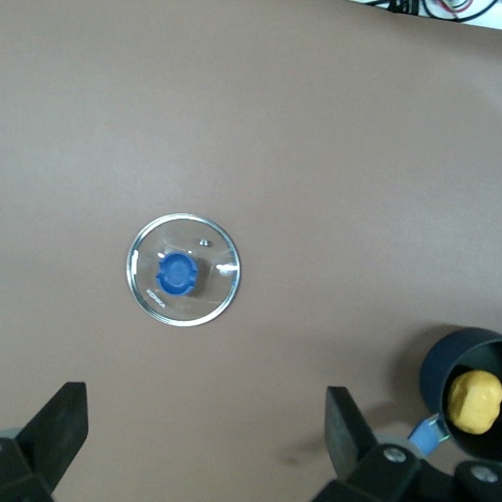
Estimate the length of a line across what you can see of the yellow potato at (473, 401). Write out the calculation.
True size ≈ 8.3 cm
Opposite edges: (467, 431), (481, 370)
Size in pixels = √((481 - 467)² + (431 - 370)²) = 63 px
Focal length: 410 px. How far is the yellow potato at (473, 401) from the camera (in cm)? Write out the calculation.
Depth = focal length × true size / size in pixels = 410 × 8.3 / 63 = 54.0 cm
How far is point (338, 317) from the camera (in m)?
0.609
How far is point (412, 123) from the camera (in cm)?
59.3
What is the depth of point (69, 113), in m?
0.617
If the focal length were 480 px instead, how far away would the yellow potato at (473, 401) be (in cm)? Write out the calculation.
Depth = focal length × true size / size in pixels = 480 × 8.3 / 63 = 63.2 cm
